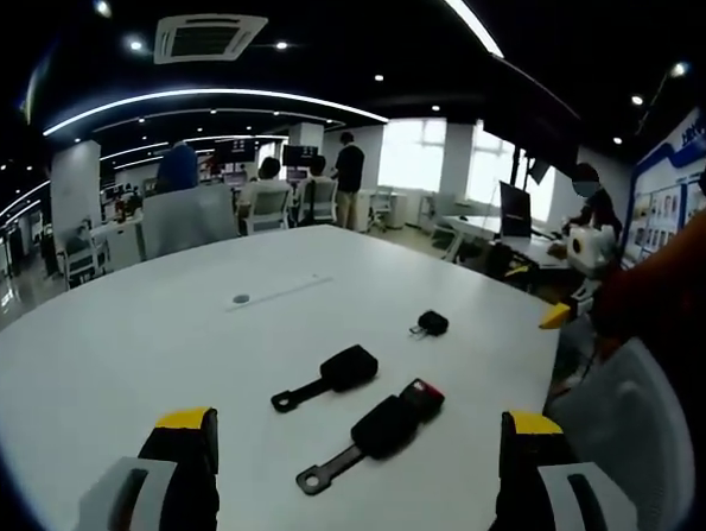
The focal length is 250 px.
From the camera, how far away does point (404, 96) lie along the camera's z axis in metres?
3.760

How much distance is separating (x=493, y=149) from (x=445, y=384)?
14.862 ft

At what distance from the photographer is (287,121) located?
5520mm

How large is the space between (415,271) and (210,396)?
63.5 cm

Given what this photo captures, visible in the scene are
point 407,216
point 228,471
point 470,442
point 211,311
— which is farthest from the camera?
point 407,216

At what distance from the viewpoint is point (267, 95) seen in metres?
3.841

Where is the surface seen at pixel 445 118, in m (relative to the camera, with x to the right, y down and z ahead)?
(1.732, -2.868, 3.992)

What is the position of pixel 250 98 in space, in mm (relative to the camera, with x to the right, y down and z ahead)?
(-1987, -3357, 3858)

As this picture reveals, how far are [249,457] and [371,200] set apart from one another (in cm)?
426.5

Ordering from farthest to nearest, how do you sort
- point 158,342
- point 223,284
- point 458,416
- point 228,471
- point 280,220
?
point 280,220
point 223,284
point 158,342
point 458,416
point 228,471

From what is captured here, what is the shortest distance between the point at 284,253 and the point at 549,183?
3977mm

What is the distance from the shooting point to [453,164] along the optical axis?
409.8 centimetres

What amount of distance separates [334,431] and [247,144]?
362.6 centimetres

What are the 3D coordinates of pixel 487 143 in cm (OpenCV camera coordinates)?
(231.5, -221.5, 359.3)

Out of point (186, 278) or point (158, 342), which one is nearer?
point (158, 342)

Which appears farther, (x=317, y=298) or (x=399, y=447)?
(x=317, y=298)

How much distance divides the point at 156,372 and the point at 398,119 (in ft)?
18.745

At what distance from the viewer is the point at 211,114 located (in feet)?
13.684

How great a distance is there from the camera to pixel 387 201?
4424 mm

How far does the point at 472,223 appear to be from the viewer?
76.97 inches

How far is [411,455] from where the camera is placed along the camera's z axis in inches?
8.47

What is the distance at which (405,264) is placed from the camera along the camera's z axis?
794mm

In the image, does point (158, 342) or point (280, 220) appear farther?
point (280, 220)
